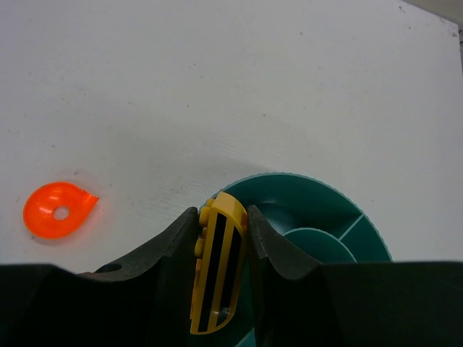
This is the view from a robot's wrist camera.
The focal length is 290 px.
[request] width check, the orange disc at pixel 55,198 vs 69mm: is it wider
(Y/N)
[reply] N
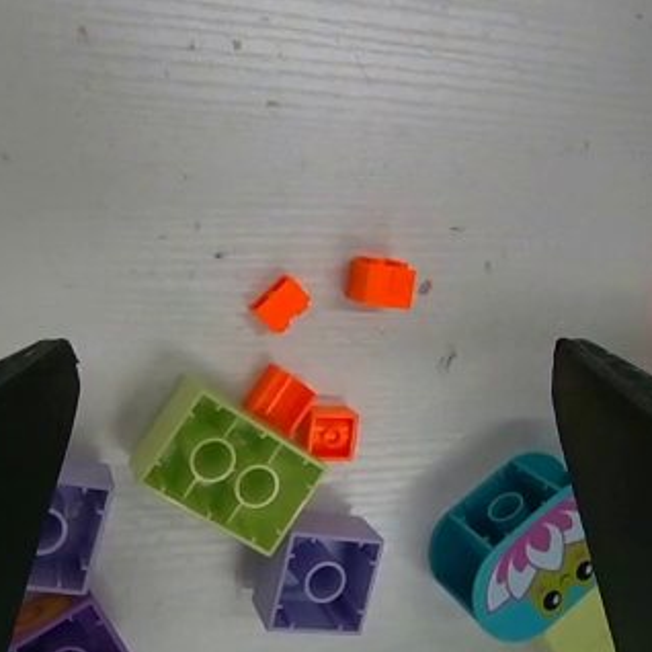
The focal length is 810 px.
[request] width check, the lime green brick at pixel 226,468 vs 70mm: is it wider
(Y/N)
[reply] N
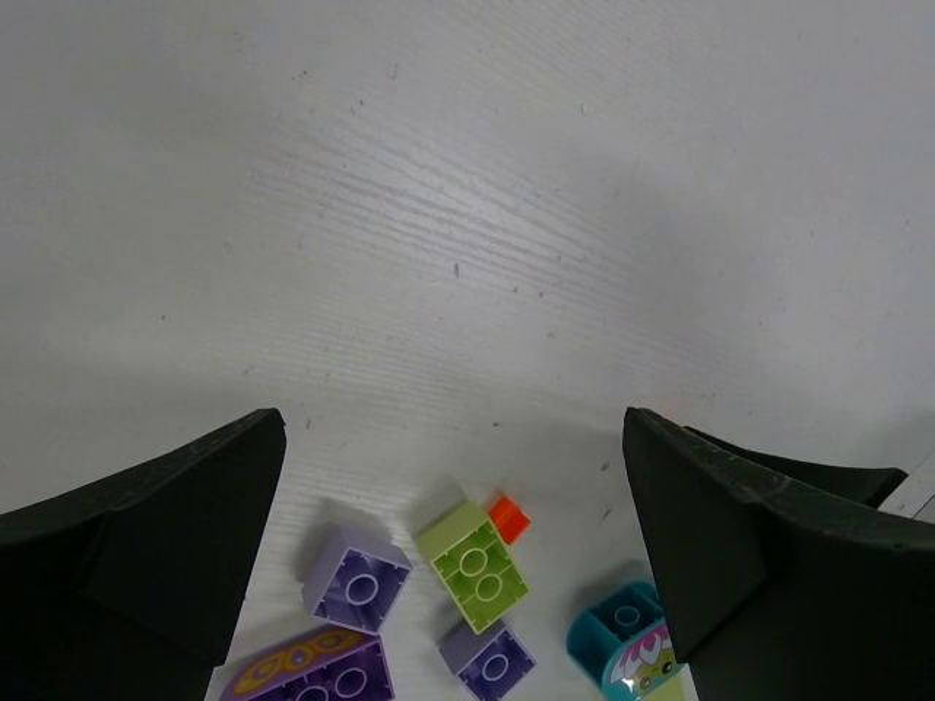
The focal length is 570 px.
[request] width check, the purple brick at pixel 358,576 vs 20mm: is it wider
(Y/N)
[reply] Y
